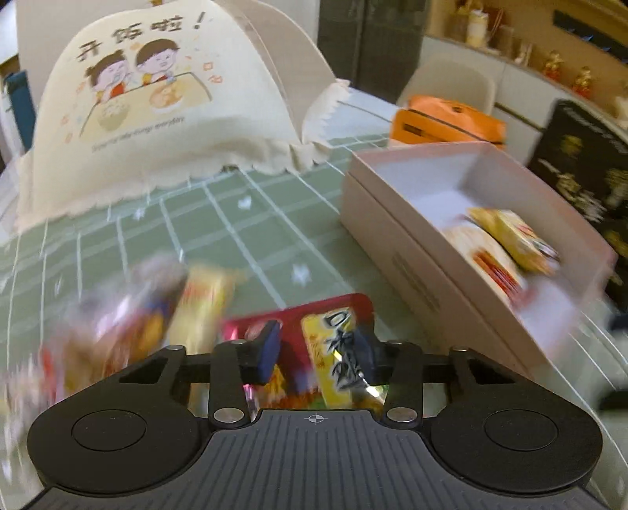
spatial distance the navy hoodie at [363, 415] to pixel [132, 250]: No navy hoodie visible
